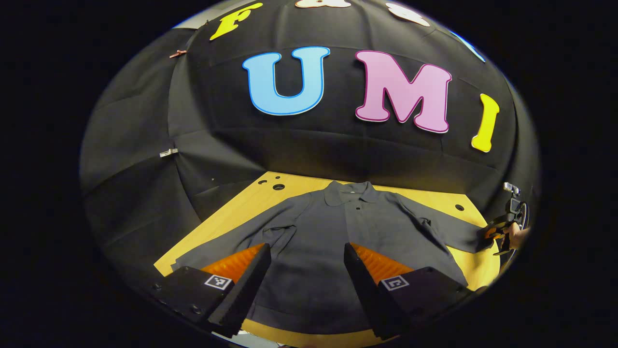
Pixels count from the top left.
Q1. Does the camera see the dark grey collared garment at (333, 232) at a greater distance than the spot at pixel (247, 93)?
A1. no

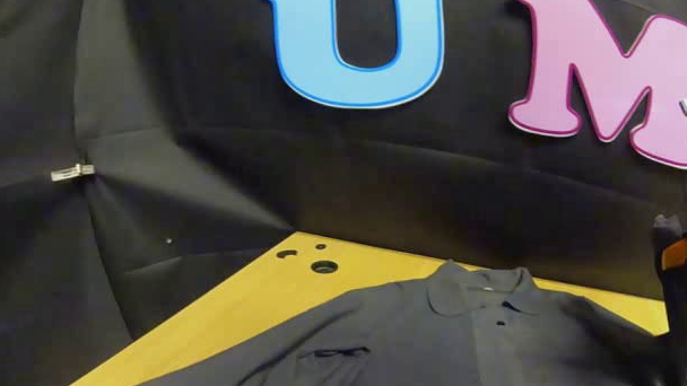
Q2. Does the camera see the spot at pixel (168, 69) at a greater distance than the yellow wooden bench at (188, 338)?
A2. yes

